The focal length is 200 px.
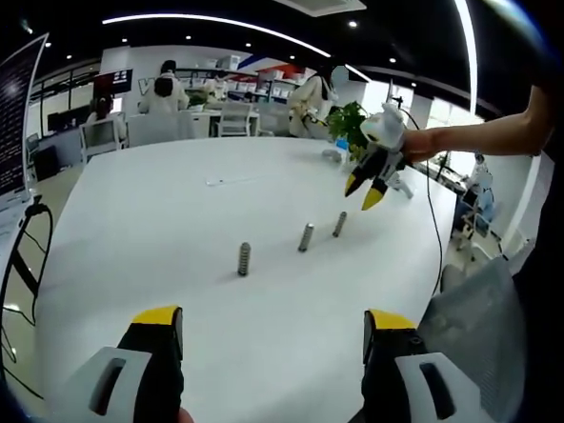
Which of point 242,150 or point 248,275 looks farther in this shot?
point 242,150

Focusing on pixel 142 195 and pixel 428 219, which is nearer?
pixel 142 195

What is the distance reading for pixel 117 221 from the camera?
32.6 centimetres

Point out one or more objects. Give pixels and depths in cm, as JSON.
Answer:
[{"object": "springs", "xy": [245, 258], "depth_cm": 27.1}]

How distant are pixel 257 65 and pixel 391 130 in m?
6.074

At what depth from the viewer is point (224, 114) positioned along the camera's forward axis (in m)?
2.712

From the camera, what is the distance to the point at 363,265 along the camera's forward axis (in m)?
0.358

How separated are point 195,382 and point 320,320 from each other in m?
0.180

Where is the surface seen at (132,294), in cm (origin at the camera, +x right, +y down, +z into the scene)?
(-21.0, 11.6, 20.8)

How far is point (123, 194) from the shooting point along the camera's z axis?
0.415m

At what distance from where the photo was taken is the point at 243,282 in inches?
11.02

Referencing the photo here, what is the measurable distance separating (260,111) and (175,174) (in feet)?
8.615

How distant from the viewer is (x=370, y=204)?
0.362 metres

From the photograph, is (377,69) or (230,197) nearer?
(230,197)

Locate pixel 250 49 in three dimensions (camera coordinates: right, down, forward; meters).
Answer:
(-0.858, -4.599, 4.256)

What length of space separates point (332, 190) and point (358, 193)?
0.355ft

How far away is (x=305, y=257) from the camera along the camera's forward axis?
0.353 m

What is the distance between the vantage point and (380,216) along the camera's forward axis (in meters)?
0.559
